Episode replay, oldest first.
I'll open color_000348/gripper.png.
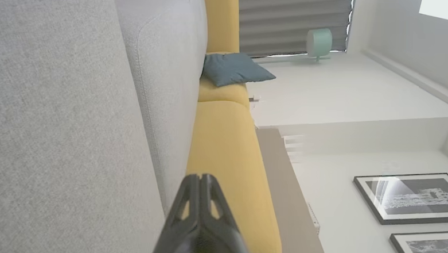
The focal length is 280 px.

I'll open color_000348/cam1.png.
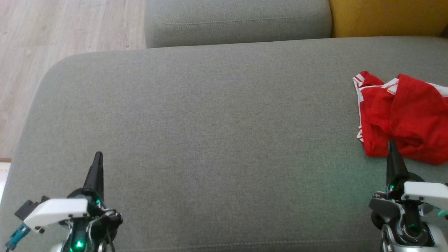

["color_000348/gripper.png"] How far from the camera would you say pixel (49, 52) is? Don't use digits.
twenty centimetres
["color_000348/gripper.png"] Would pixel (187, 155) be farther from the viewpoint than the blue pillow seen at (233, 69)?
no
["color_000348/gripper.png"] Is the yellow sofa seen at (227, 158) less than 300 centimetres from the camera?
yes
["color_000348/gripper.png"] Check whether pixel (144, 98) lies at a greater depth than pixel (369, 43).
no
